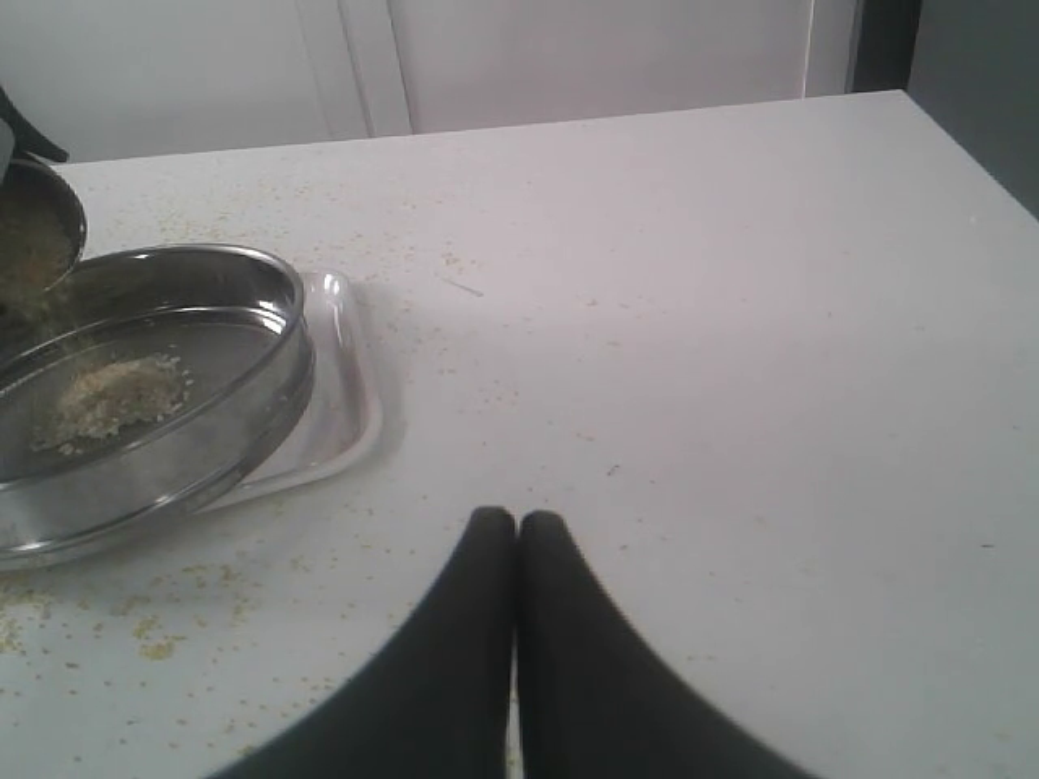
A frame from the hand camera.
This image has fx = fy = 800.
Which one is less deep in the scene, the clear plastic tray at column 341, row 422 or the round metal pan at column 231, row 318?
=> The clear plastic tray.
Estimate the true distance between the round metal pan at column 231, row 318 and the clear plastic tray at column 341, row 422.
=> 4.4 inches.
